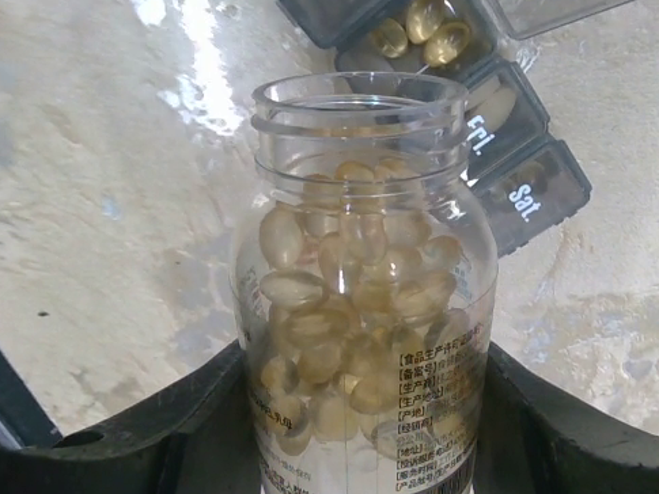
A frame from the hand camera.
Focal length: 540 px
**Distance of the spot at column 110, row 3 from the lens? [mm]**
approx. 159 millimetres

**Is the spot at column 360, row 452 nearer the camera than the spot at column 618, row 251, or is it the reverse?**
the spot at column 360, row 452

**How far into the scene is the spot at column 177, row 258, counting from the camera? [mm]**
approx. 205 millimetres

